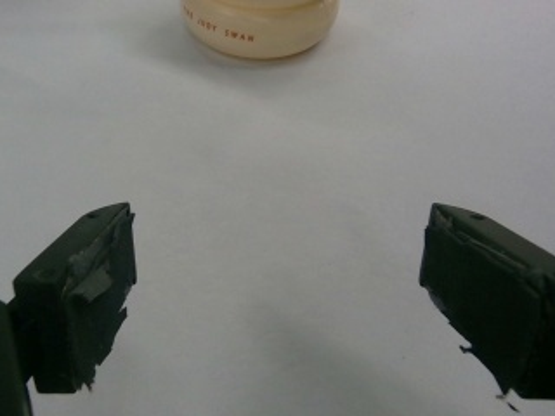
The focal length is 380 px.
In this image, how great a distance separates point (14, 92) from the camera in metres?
0.203

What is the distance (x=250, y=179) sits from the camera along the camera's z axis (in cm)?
18.3

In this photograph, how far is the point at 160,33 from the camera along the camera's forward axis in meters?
0.247

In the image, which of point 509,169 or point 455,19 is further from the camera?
point 455,19

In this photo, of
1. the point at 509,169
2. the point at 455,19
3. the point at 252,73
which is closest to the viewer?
the point at 509,169

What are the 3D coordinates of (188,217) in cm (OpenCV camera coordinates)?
(-4.0, 0.4, 16.7)

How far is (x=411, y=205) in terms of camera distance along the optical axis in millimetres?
184

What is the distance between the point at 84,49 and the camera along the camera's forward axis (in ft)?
0.758

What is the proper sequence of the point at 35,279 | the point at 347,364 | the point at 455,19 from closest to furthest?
the point at 35,279
the point at 347,364
the point at 455,19

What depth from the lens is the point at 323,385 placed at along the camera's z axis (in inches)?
5.28

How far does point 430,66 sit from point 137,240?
0.209m

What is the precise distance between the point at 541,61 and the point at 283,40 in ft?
0.571

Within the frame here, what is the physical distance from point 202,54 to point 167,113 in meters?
0.058

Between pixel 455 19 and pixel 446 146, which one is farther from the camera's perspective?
pixel 455 19

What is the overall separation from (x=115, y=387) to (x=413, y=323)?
0.113 meters

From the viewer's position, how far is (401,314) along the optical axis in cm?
15.2

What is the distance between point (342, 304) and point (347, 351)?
1.8 cm

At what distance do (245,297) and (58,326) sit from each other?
0.092 meters

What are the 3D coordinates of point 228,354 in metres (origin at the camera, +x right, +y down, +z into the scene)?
(-0.018, 0.053, 0.136)

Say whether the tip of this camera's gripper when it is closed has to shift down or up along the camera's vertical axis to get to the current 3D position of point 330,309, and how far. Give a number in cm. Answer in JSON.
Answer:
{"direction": "down", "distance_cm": 3.3}

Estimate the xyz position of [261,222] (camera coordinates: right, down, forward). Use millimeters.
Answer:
(-8, 7, 170)

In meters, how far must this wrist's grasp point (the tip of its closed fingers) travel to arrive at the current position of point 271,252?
0.051

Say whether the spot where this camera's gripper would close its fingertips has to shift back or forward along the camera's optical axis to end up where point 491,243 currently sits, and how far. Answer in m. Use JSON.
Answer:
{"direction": "back", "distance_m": 0.033}

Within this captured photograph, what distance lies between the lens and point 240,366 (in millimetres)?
134

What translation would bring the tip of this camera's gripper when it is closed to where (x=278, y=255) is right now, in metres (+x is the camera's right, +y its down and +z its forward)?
(0.002, 0.014, 0.048)

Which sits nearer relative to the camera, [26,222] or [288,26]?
[26,222]

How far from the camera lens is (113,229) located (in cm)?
8.3
